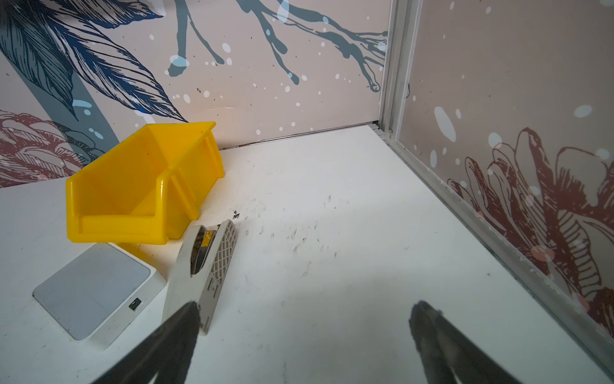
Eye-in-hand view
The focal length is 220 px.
Q: Is the fingertip distance to the yellow bin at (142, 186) shorter than 0.27 meters? Return JSON.
A: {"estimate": false}
Q: 0.18 meters forward along the gripper axis — would that still leave it short of the small white box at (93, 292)? Return JSON.
A: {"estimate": false}
Q: Is the small white box to your left, gripper-wise? Return JSON.
A: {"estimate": true}
Q: distance camera the pale grey stapler
Measure in metres. Return JSON.
A: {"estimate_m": 0.201}
Q: Does the pale grey stapler lie on the left-hand or right-hand side of the gripper? Return JSON.
A: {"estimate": "left"}
